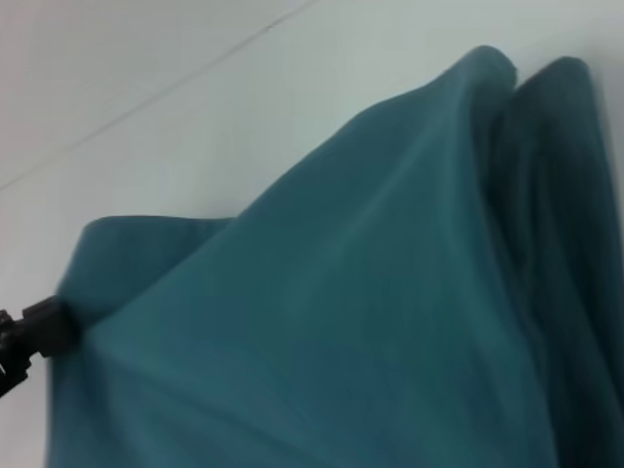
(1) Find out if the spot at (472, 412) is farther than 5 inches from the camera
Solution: yes
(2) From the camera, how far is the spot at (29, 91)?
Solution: 29.9 inches
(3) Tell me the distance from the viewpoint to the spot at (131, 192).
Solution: 20.5 inches
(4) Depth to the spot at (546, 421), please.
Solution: 9.0 inches
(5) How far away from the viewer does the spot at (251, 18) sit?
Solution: 19.6 inches
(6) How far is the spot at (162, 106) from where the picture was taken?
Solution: 21.3 inches
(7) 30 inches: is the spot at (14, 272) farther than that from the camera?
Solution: no
